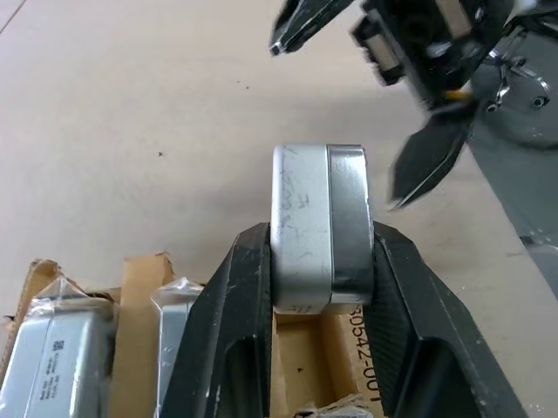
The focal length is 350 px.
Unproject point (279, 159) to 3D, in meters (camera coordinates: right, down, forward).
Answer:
(0.000, -0.013, 0.086)

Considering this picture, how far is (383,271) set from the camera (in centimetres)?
7.1

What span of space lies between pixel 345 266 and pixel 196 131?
195mm

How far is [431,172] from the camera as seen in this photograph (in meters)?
0.143

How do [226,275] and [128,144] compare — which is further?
[128,144]

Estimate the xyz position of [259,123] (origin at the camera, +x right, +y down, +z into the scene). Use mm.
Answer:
(-15, -66, 257)

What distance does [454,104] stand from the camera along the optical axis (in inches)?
5.97

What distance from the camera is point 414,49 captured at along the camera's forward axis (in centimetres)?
14.4

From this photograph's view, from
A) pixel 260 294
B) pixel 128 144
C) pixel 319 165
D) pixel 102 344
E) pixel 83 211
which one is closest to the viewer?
pixel 260 294

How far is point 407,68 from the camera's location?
5.78 inches

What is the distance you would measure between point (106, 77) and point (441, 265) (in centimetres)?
27.4

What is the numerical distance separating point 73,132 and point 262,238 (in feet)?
0.678

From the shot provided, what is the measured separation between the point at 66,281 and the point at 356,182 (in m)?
0.116

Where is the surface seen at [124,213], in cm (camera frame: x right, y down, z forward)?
(-8.7, 0.2, 19.4)

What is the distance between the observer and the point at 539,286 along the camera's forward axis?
202mm

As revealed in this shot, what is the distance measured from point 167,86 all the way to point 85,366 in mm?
215

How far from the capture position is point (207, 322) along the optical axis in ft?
0.201

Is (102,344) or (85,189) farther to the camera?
(85,189)

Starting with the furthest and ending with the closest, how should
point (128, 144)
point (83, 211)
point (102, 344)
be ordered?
1. point (128, 144)
2. point (83, 211)
3. point (102, 344)

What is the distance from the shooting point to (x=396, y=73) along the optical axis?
6.26 inches

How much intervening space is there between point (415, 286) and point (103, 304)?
0.116 meters

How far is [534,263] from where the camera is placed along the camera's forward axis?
212 mm

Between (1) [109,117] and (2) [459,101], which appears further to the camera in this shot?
(1) [109,117]
